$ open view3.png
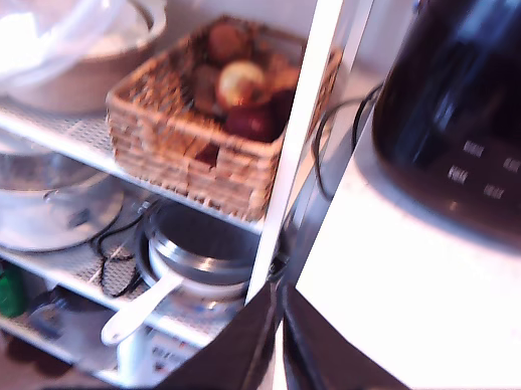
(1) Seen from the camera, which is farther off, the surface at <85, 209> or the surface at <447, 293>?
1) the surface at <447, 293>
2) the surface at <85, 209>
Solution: 2)
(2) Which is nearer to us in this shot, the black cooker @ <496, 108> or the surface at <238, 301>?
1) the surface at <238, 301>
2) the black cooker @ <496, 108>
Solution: 2)
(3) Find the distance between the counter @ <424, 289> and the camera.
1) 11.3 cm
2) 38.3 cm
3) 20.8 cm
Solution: 2)
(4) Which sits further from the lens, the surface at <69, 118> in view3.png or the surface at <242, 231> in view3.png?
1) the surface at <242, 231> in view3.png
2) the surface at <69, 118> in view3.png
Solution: 1)
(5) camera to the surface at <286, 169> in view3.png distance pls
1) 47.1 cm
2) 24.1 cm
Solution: 1)
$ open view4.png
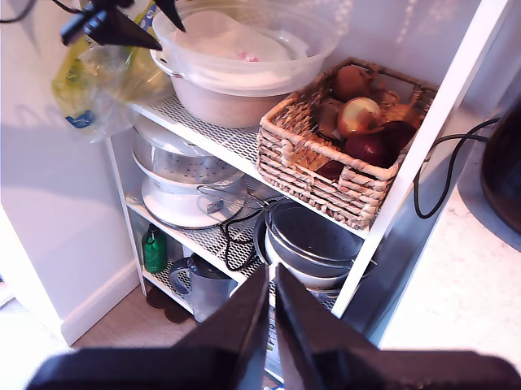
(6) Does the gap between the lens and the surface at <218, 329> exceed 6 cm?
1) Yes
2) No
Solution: 1)
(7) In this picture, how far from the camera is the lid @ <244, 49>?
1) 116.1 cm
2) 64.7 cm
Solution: 2)
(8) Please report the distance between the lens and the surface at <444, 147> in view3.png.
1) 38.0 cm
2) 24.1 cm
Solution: 1)
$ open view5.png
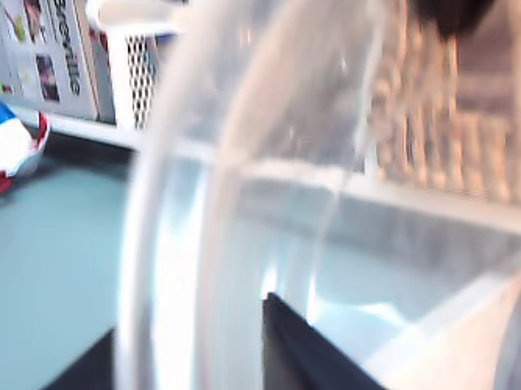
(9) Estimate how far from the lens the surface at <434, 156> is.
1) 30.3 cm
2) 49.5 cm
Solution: 2)
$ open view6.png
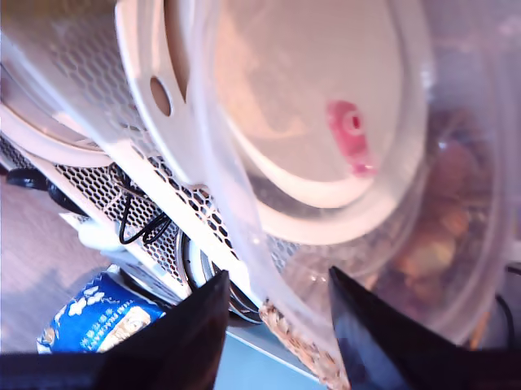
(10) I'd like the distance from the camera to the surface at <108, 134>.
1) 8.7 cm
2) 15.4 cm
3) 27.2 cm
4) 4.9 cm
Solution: 3)
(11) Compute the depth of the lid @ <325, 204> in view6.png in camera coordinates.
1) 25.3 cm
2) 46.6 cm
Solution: 1)
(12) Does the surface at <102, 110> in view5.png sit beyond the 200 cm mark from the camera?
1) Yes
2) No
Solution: 2)
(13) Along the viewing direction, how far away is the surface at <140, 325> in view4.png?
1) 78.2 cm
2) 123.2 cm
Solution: 2)
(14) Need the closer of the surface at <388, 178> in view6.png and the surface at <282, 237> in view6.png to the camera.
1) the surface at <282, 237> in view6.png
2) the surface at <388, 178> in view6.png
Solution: 1)
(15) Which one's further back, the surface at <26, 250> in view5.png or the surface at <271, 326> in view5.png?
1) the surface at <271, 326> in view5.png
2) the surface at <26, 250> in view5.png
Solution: 2)
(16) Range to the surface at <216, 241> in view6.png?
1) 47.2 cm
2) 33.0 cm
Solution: 2)
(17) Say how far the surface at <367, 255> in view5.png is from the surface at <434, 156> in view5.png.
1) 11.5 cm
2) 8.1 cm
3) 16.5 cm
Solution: 1)
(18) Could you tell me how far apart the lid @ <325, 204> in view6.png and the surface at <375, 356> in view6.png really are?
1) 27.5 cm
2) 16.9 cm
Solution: 2)
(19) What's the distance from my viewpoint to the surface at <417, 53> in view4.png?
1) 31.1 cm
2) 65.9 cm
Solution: 2)
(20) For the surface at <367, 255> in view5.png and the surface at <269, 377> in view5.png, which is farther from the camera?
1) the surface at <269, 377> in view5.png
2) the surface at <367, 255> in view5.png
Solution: 2)
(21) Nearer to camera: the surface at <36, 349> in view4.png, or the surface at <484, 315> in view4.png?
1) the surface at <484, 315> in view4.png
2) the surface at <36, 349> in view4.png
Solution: 1)
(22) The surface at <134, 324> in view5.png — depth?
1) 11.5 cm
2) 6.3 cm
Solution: 1)
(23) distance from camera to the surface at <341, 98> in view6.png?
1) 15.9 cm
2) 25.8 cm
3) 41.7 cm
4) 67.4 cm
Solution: 2)
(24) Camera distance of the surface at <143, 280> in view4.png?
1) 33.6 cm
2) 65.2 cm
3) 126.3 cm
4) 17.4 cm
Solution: 3)
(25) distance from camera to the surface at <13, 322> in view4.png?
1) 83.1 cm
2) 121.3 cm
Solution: 2)
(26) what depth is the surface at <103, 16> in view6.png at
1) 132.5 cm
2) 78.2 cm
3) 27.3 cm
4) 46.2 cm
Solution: 3)
